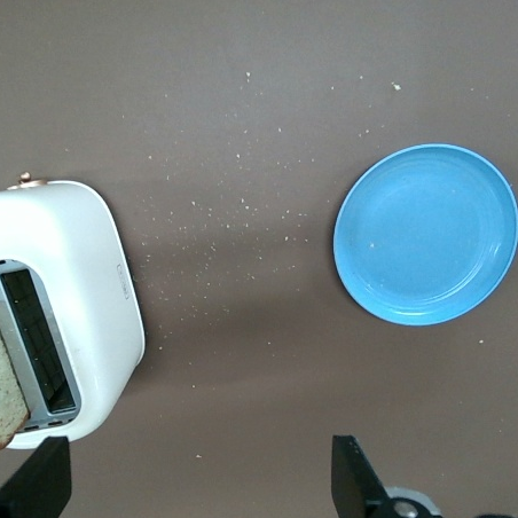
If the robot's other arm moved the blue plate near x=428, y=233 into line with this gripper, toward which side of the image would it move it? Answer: left
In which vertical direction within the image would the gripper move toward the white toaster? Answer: up
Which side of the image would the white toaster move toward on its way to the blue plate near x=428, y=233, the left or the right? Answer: right
